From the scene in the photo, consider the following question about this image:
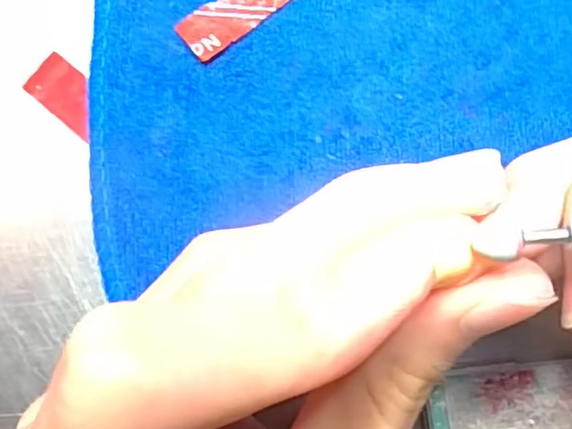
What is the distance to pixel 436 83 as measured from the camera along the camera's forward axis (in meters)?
0.166

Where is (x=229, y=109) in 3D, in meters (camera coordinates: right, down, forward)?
(-0.015, -0.029, 0.172)

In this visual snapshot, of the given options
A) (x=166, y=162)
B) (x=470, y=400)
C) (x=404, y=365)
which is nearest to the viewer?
(x=404, y=365)

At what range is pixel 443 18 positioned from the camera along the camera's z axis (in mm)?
168

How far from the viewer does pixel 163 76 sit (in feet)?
0.573

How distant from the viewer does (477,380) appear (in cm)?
15.0

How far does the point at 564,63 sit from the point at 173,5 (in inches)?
4.30

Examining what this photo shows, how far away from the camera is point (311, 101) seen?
0.556 feet

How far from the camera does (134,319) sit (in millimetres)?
78

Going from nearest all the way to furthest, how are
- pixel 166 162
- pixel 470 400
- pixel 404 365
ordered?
pixel 404 365, pixel 470 400, pixel 166 162

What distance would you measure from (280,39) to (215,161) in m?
0.038

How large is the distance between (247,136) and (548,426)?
0.353 feet

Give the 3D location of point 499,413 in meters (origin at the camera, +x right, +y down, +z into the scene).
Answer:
(0.053, 0.049, 0.148)

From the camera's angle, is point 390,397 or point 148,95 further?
point 148,95

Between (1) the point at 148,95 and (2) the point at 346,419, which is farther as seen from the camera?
(1) the point at 148,95

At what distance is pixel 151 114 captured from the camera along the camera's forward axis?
173mm

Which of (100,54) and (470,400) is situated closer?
(470,400)

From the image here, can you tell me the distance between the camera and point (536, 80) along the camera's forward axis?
0.163 meters

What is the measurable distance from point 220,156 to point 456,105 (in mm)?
66

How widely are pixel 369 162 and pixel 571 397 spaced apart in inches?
3.08

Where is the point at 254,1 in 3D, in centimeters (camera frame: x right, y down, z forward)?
(-0.8, -5.9, 17.3)

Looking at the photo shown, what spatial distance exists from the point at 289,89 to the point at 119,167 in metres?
0.051

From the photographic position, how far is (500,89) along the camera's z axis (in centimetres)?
16.3
